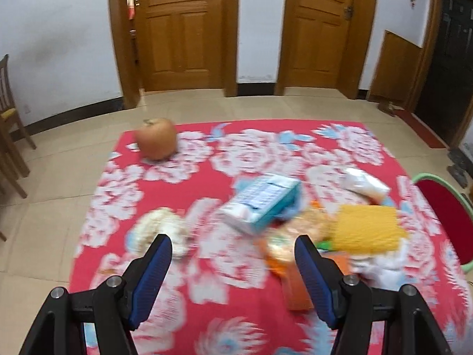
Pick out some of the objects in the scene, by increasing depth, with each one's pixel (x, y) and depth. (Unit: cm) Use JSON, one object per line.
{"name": "orange box", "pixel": [296, 297], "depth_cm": 16.4}
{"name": "white crumpled cloth", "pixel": [385, 271], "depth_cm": 16.8}
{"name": "yellow cloth", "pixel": [358, 229], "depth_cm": 19.1}
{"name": "blue and white box", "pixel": [251, 210], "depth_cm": 22.9}
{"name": "brown round fruit", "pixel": [156, 139], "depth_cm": 29.7}

